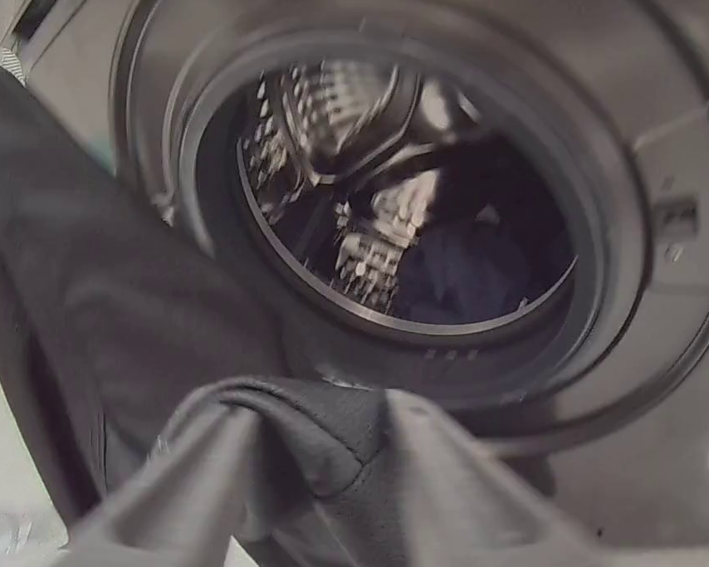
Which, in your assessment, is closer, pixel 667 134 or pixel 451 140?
pixel 667 134

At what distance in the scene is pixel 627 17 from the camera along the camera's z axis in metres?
0.138

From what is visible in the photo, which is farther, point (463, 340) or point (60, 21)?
point (463, 340)

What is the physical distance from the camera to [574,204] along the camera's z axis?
207mm

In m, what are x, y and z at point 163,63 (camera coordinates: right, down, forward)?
(-0.133, -0.148, 0.254)

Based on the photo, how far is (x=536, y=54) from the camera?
0.168 m

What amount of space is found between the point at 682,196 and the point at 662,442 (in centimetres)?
21.2

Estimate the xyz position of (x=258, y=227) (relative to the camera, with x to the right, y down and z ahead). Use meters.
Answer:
(-0.096, -0.054, 0.426)

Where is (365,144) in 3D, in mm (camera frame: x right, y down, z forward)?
(17, -188, 570)

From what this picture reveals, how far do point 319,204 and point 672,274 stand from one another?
48.5 centimetres

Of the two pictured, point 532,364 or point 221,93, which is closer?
point 221,93

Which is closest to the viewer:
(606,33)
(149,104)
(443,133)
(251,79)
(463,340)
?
(606,33)

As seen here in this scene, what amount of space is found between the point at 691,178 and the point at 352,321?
13.03 inches

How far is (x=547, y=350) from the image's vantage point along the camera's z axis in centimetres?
28.6

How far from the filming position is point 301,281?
0.453 metres

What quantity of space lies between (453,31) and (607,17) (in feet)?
0.226

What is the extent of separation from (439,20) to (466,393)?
0.280 m

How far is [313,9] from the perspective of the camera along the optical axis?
0.628 ft

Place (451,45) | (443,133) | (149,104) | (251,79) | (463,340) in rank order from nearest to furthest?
(451,45) < (251,79) < (149,104) < (463,340) < (443,133)

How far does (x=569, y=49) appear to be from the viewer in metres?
0.160

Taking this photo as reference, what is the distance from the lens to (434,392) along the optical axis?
371mm

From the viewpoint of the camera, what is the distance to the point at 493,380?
336 mm

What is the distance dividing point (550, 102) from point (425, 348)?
11.18 inches
